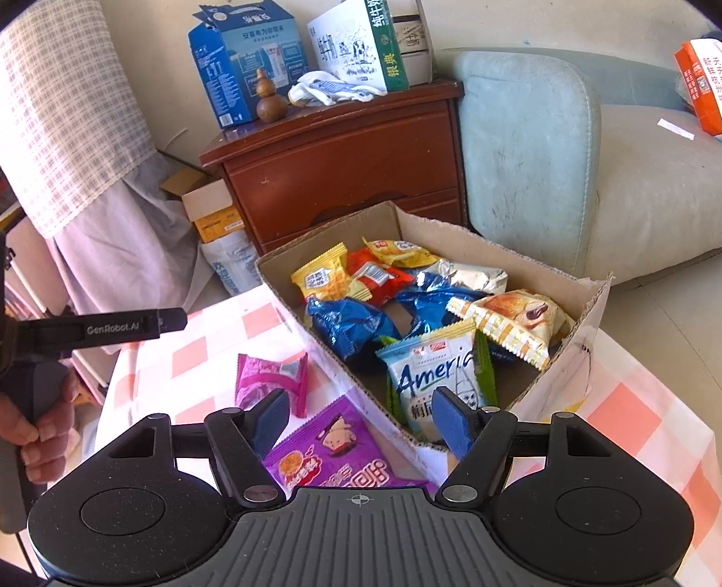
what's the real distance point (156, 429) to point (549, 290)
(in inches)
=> 12.1 inches
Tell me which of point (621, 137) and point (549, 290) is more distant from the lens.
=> point (621, 137)
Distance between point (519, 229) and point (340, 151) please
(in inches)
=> 13.4 inches
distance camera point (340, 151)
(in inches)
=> 22.9 inches
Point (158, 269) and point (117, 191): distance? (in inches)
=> 8.2 inches
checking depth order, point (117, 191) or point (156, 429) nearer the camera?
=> point (156, 429)
